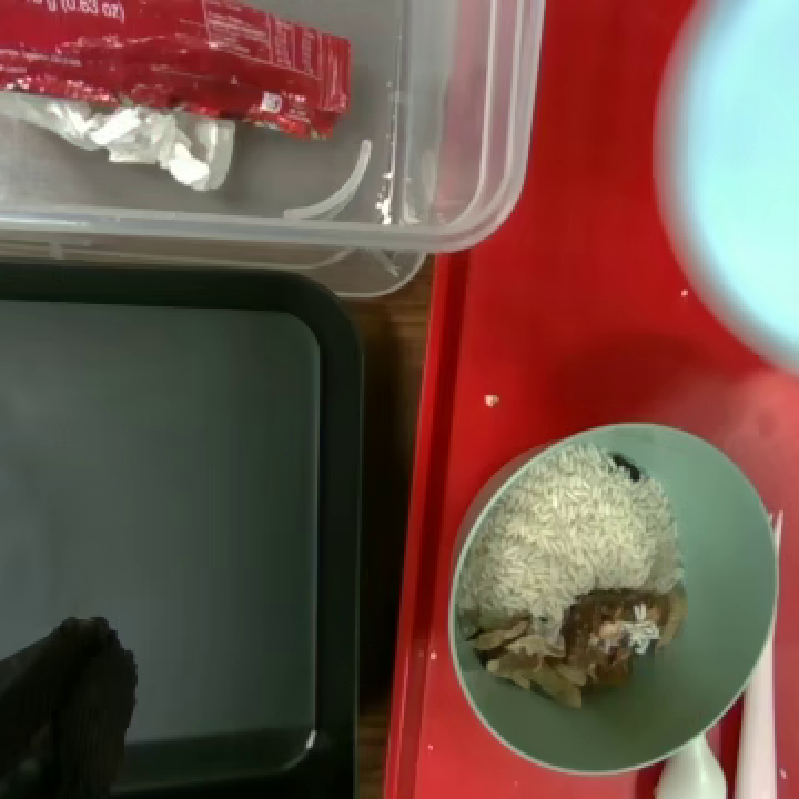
What's the forward offset of the red tray seen at (575, 334) from the fingertips along the tool axis?
=> ~0.185 m
I'm trying to aim at the pale green bowl seen at (635, 722) — tell me the sideways and up/down shift.
=> right: 0.058 m and down: 0.145 m
Estimate the camera's range to the pale green bowl seen at (635, 722).
=> ~0.259 m
Does the red tray seen at (575, 334) appear on the left or right relative to the tool tip?
=> right
